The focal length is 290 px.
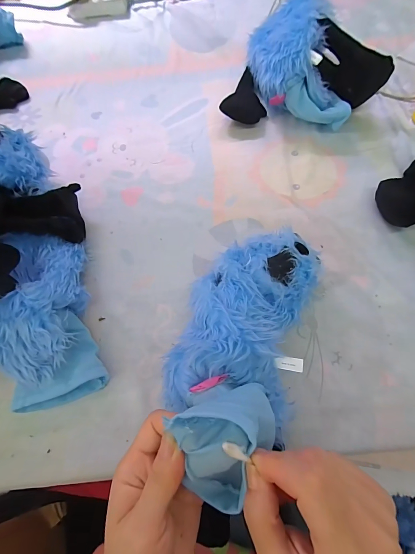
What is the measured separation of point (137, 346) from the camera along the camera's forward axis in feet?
1.04

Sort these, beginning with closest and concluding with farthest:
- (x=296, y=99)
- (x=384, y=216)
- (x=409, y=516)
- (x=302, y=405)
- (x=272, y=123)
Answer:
1. (x=302, y=405)
2. (x=384, y=216)
3. (x=296, y=99)
4. (x=272, y=123)
5. (x=409, y=516)

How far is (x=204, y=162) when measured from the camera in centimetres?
43.7

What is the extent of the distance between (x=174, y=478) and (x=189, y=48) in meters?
0.71

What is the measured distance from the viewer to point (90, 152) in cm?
46.1

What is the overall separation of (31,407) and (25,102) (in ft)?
1.74

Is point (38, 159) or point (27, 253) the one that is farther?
point (38, 159)

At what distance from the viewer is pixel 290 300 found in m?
0.29

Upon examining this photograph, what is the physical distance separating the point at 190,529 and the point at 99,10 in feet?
2.99

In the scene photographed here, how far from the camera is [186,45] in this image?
1.921 feet

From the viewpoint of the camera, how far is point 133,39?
23.88 inches

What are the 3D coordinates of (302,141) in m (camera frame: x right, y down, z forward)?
(0.144, -0.206, 0.446)

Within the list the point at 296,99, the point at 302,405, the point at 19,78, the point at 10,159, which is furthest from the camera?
the point at 19,78

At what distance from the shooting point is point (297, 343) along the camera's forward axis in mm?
315

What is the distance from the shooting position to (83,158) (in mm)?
455

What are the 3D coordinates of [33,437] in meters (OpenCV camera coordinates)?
(-0.172, 0.158, 0.280)

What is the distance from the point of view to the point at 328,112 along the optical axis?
1.375 feet

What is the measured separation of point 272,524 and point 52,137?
0.57m

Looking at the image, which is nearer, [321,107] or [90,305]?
[90,305]

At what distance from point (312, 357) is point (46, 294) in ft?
0.90

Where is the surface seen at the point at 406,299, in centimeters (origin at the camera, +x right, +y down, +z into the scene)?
(22.2, 2.5, 33.0)

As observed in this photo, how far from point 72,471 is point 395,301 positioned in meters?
0.37

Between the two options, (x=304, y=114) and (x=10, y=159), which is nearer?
(x=10, y=159)
